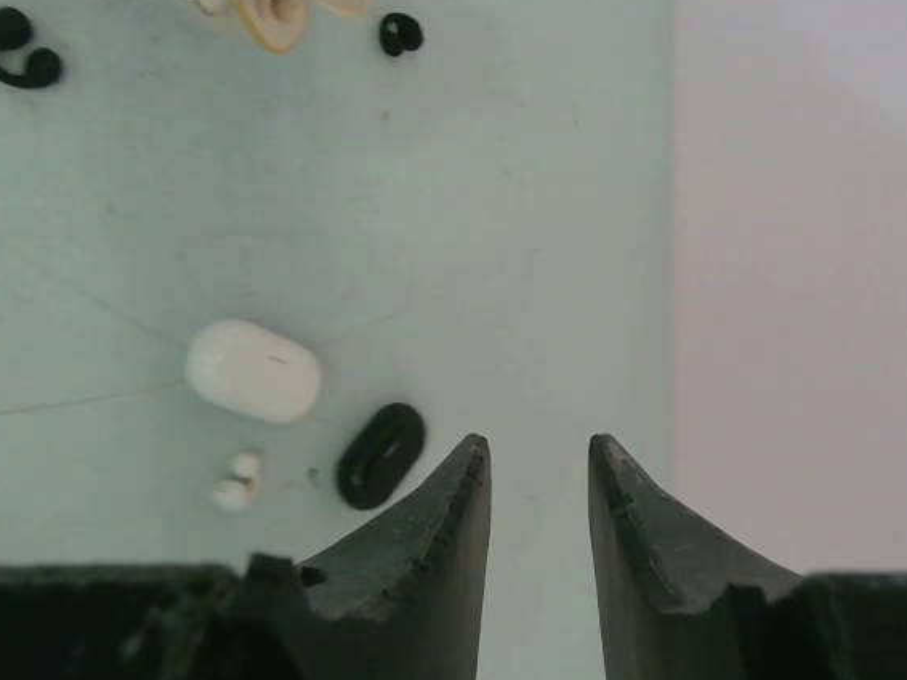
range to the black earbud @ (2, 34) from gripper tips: 244 mm.
